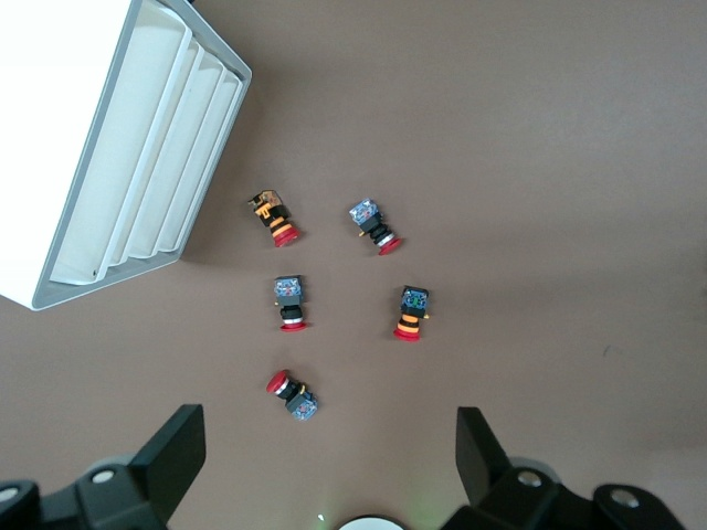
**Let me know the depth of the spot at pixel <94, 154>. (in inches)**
Depth: 13.3in.

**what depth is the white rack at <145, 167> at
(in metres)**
Looks like 0.421m.

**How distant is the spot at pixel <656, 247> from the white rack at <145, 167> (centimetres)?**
I get 67.2cm.

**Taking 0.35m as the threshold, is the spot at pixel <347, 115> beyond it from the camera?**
Yes

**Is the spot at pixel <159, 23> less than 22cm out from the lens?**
No

